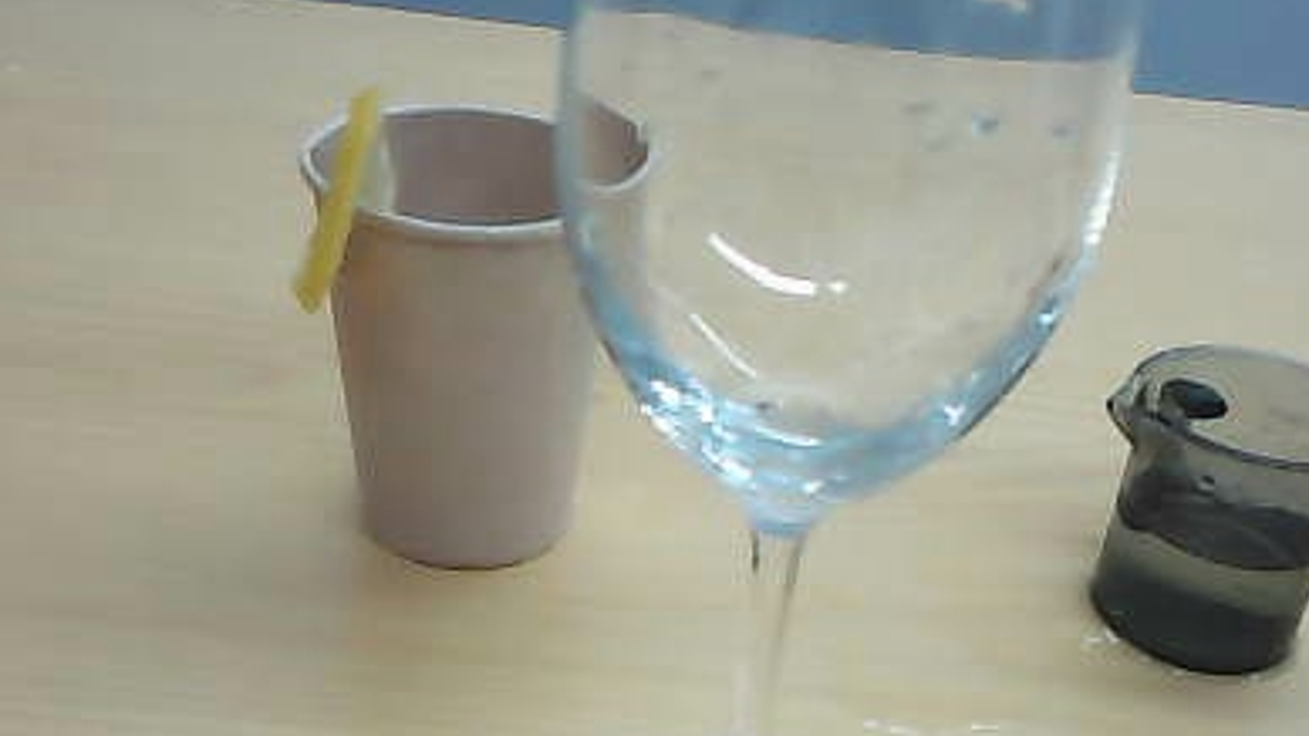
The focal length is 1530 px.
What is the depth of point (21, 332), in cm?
44.7
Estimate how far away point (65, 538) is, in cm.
36.5
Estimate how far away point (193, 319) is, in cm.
46.6
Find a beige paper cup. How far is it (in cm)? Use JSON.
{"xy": [467, 342], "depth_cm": 33.1}
